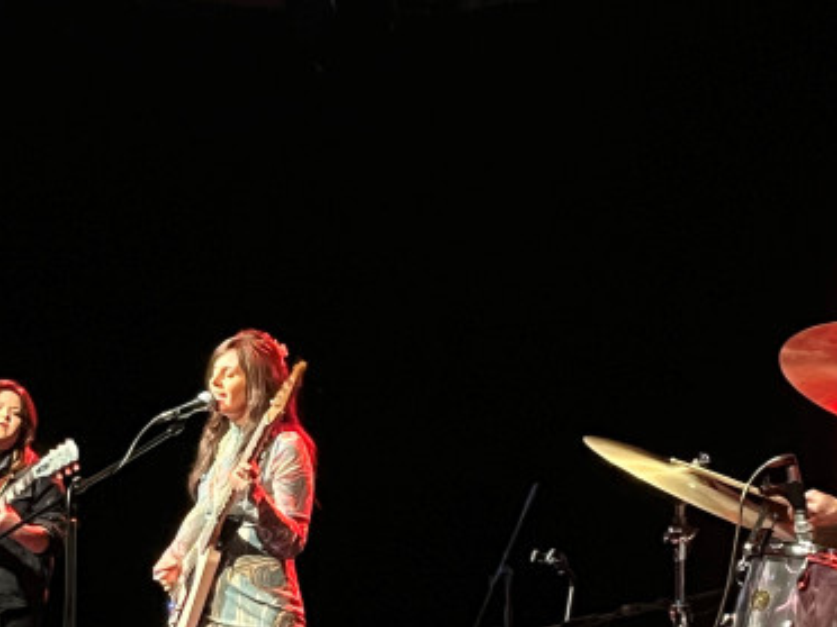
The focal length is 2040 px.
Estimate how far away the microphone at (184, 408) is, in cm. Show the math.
Edges: (155, 418), (212, 400)
Physical span across the view ~ 15.6 cm
Apparent span = sqrt((212 - 155)**2 + (418 - 400)**2) = 60 px
Depth = focal length * physical span / apparent span = 2040 * 15.6 / 60 = 530.4 cm
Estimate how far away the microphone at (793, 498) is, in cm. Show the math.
Edges: (779, 455), (811, 542)
Physical span across the view ~ 24.2 cm
Apparent span = sqrt((811 - 779)**2 + (542 - 455)**2) = 93 px
Depth = focal length * physical span / apparent span = 2040 * 24.2 / 93 = 530.8 cm
